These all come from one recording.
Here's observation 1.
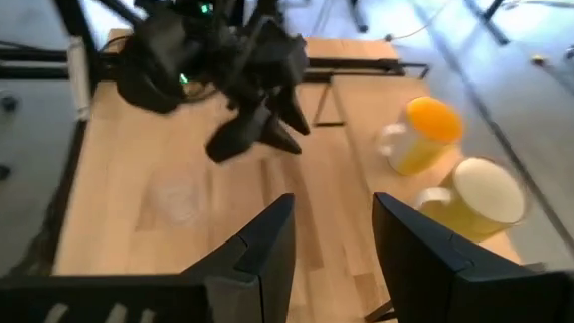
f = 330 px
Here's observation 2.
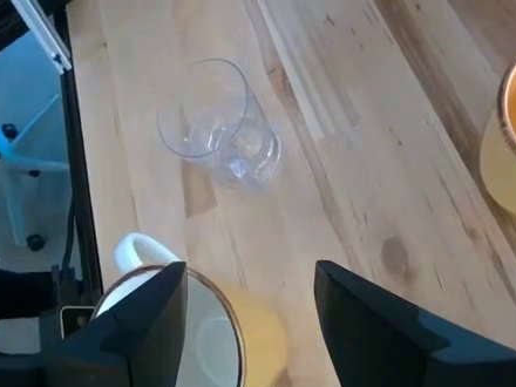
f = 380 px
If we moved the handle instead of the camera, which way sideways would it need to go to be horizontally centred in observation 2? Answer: right
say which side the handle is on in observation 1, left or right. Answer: right
